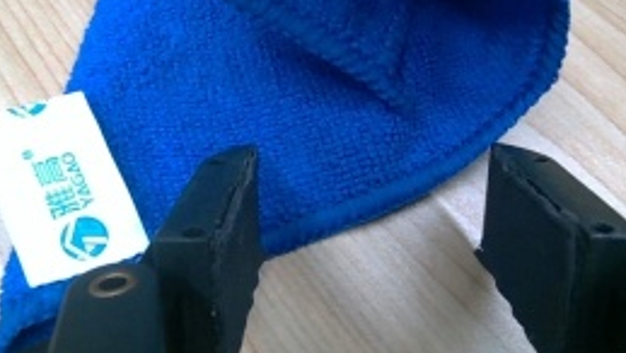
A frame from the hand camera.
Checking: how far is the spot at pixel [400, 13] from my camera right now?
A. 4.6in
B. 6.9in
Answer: A
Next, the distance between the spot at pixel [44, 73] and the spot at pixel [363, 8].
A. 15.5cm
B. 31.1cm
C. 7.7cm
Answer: C
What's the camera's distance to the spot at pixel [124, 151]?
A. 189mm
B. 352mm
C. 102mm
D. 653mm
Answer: C
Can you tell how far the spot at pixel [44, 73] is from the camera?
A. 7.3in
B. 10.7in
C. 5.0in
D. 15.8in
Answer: C
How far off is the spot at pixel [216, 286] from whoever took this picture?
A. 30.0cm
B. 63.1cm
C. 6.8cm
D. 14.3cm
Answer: C
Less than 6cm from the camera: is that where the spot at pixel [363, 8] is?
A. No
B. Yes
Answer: A
